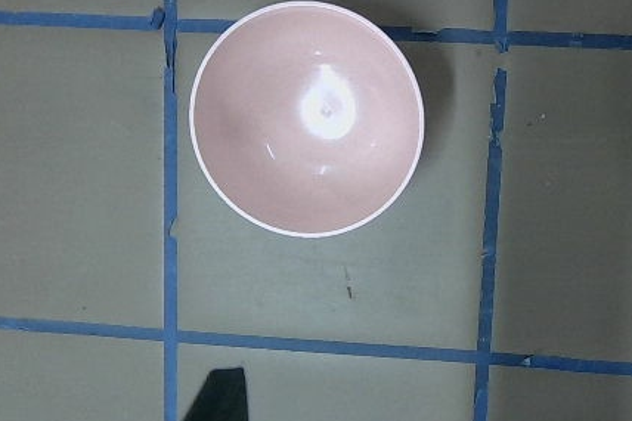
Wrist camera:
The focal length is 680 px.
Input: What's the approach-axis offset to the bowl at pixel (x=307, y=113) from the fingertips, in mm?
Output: 338
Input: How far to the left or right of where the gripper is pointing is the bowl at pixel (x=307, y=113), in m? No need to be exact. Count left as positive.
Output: 0.08
